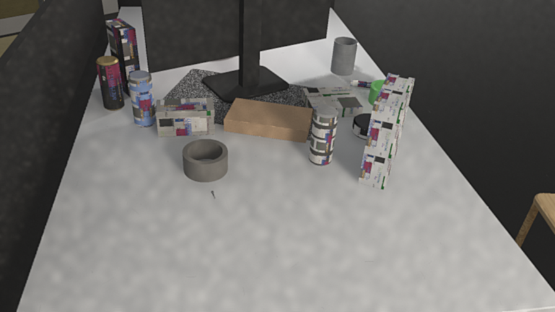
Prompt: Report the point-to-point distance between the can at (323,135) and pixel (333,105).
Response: 25.0 cm

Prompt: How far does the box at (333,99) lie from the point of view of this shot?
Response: 128.3 cm

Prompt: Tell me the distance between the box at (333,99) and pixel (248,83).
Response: 25.3 cm

